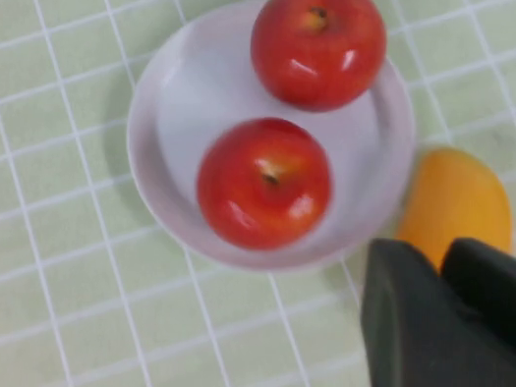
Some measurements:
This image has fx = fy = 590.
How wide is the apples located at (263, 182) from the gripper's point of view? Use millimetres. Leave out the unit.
77
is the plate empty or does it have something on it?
it has red fruit on it.
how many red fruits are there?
two
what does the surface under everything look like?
it's a pale green surface with a grid of white lines.
